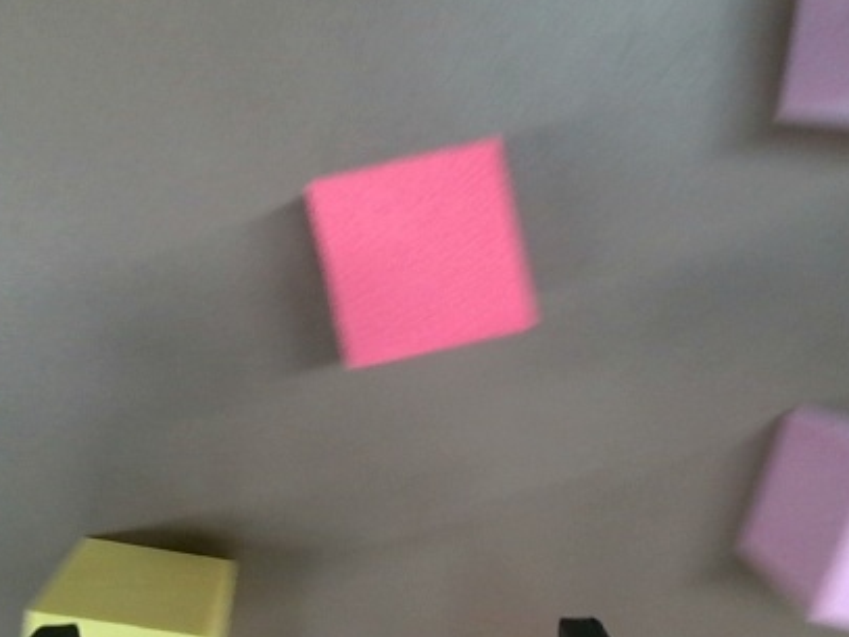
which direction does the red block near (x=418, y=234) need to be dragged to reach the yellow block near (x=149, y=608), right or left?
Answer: Left
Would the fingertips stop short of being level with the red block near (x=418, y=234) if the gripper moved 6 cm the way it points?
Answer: Yes
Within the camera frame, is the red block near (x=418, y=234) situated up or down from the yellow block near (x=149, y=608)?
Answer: Up
